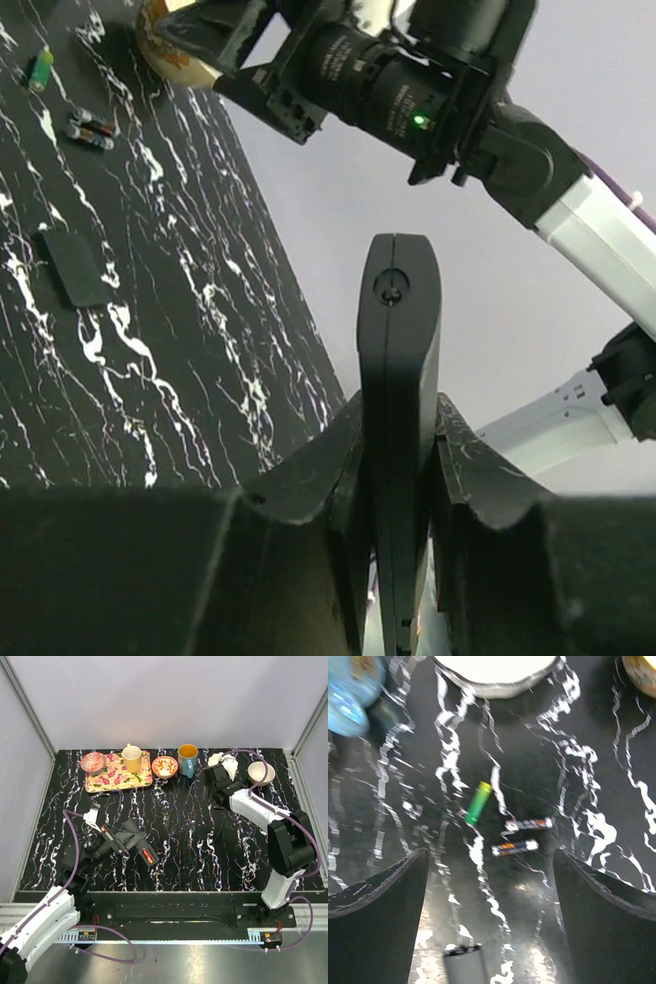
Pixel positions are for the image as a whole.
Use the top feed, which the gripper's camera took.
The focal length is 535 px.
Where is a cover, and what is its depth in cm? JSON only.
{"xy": [71, 267], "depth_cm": 37.5}
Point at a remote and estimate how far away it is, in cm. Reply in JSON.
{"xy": [398, 342], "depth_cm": 8.3}
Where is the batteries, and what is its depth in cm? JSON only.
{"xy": [88, 135], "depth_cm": 44.3}
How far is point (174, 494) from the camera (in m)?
0.034
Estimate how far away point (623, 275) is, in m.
0.401
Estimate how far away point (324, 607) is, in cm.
6.7
